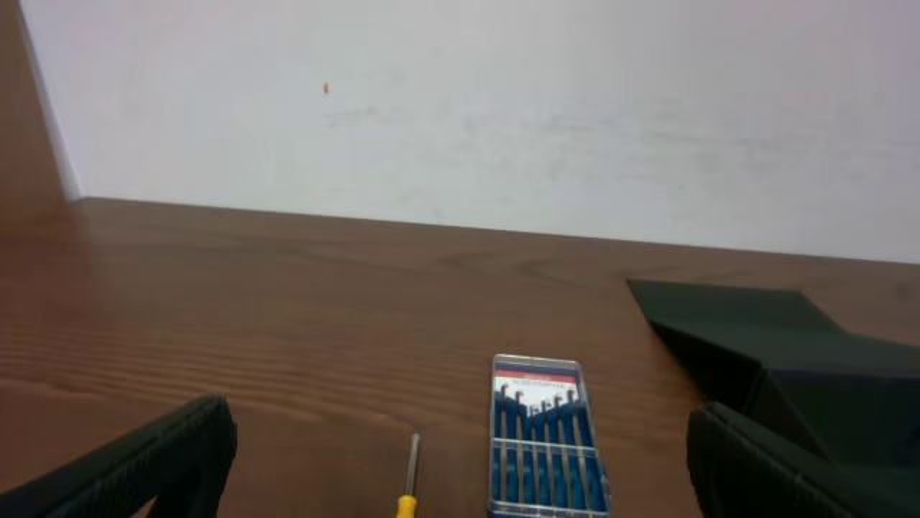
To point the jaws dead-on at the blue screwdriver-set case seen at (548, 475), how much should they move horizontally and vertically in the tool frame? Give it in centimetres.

In the end effector's frame, pointing the fingers straight at the blue screwdriver-set case seen at (548, 475) calls for a shift of 5 centimetres to the right and 17 centimetres down.

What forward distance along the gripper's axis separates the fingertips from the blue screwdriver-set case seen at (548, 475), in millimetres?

The blue screwdriver-set case seen at (548, 475) is 124 millimetres ahead.

